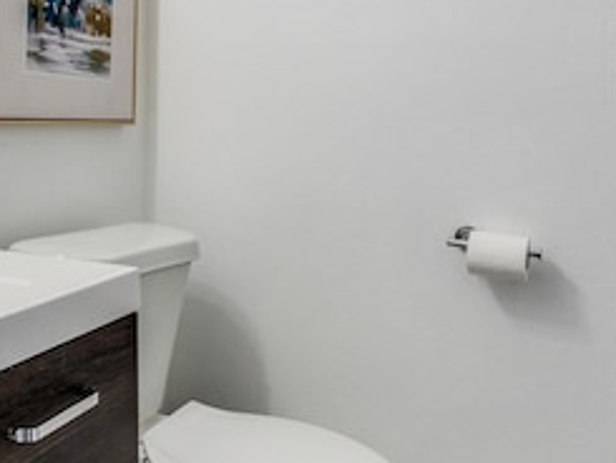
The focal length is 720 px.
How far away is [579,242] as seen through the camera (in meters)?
1.52

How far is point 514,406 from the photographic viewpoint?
1.61 metres

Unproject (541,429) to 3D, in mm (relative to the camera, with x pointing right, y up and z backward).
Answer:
(451, -377, -1598)

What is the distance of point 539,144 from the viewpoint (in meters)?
1.51

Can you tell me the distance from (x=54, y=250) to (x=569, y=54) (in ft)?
3.47

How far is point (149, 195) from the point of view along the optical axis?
1.81 meters

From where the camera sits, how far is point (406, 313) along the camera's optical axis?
165cm

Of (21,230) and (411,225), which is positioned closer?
(21,230)

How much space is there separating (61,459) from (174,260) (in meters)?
0.64

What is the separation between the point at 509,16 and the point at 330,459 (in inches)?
36.3

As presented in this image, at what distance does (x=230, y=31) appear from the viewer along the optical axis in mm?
1689

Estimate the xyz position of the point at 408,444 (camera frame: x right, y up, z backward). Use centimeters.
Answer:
(20, -44, -169)

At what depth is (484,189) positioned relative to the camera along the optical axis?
1555 millimetres

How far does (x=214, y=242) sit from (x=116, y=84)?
0.46 metres

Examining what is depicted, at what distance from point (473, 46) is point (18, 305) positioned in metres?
1.11

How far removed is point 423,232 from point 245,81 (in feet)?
1.76

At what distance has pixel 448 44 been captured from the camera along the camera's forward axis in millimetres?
1533

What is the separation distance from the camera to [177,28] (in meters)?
1.73

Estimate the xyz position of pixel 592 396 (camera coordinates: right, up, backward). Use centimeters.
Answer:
(54, -30, -156)

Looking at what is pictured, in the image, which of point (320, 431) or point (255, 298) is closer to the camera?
point (320, 431)
